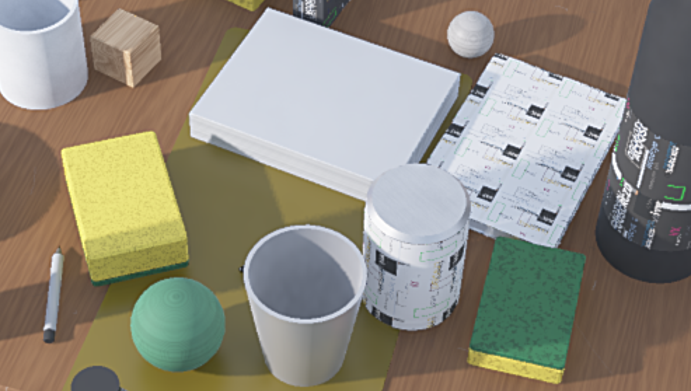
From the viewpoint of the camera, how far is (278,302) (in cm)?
110.7

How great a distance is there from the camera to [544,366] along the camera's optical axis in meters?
1.093

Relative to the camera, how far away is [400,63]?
4.176ft

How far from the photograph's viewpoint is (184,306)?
1.060 m

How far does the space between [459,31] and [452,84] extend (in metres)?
0.062

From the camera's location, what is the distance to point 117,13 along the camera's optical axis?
128.8 cm

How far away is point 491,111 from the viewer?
1.261 meters

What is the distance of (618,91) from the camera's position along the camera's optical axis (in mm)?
1302

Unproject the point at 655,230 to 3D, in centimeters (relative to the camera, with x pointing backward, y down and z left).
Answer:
(-112.3, 2.6, -22.8)

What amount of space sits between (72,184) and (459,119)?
1.044 feet

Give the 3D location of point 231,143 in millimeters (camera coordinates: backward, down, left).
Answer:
(-1233, -42, 91)

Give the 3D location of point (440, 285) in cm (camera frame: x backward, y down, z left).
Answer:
(-109.2, 6.4, -6.8)

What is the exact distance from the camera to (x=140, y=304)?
3.516 feet

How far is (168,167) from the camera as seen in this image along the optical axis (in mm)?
1229
